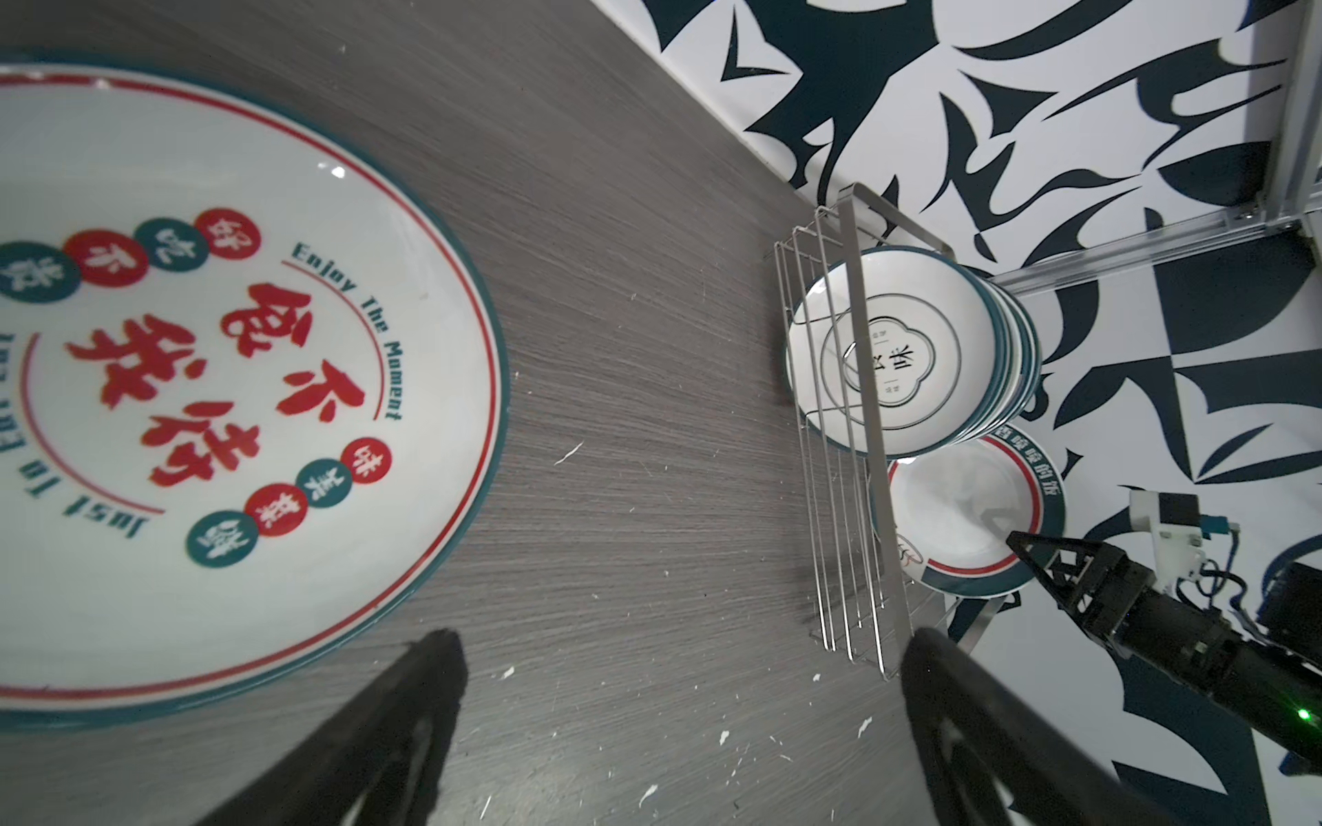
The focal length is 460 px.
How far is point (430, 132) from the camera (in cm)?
26.2
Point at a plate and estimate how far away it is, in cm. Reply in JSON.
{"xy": [255, 391], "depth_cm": 18.0}
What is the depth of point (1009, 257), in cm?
73.1
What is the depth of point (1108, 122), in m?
0.496
